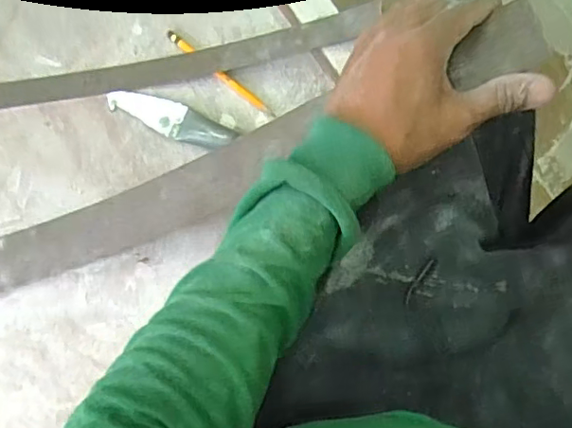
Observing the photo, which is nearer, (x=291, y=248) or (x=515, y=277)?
(x=291, y=248)

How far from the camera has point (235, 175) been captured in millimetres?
490

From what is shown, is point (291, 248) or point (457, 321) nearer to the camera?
point (291, 248)

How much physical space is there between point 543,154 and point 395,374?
0.67 meters

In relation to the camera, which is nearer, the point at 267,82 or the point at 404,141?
the point at 404,141

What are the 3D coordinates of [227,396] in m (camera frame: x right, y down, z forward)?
(-0.033, 0.103, 0.316)

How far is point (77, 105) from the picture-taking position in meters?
0.59

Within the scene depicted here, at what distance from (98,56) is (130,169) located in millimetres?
127

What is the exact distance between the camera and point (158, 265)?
1.847 ft

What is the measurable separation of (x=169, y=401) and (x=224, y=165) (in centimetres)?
24.5

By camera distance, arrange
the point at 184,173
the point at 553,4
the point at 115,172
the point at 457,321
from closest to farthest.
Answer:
the point at 457,321
the point at 184,173
the point at 115,172
the point at 553,4

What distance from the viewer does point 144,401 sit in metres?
0.30

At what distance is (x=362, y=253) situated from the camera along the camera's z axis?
0.41 meters

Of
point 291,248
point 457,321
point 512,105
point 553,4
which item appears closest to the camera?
point 291,248

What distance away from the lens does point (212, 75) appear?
57.8 centimetres

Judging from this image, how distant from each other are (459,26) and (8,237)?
0.47 meters

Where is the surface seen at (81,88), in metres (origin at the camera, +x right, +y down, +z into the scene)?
(-0.214, -0.132, 0.586)

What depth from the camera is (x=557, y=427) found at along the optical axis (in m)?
0.40

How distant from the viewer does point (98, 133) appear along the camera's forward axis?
0.58 metres

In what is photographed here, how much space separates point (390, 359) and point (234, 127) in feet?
0.94

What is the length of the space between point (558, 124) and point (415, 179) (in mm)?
639

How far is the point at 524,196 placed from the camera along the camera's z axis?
54.2 cm

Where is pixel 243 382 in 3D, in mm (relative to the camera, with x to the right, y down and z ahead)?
(-24, 97, 322)
